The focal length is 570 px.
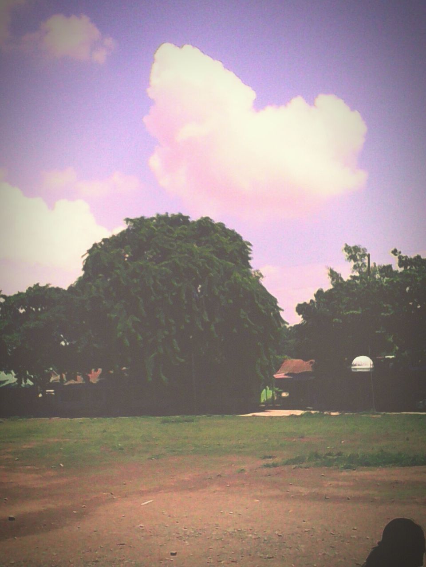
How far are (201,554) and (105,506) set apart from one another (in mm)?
3433

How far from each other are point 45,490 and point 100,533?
14.1 feet

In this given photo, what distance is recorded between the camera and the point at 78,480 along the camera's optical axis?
13227 millimetres

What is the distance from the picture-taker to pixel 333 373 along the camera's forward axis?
141ft

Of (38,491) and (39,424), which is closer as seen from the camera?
(38,491)

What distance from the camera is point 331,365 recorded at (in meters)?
42.1

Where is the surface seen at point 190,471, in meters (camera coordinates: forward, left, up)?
(14.02, 0.55, -4.65)

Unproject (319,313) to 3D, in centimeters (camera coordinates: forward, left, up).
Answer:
(4134, -778, -222)

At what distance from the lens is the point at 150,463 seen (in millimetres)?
15641

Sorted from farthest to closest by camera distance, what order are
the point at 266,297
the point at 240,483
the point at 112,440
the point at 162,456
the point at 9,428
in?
the point at 266,297, the point at 9,428, the point at 112,440, the point at 162,456, the point at 240,483

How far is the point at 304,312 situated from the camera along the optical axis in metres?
42.8

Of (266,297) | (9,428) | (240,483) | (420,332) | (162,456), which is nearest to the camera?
(240,483)

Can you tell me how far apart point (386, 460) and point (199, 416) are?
2264 cm

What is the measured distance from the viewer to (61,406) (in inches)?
1866

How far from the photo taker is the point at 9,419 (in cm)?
3759

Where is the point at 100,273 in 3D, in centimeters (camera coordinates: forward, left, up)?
(4103, 814, 72)

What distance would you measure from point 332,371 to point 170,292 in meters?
13.8

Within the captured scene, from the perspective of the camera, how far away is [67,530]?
28.6 ft

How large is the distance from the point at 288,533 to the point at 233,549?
38.6 inches

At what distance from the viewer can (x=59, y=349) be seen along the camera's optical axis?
4284cm

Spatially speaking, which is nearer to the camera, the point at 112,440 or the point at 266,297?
the point at 112,440

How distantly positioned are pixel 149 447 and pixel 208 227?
88.6 ft

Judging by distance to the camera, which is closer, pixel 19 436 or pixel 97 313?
pixel 19 436
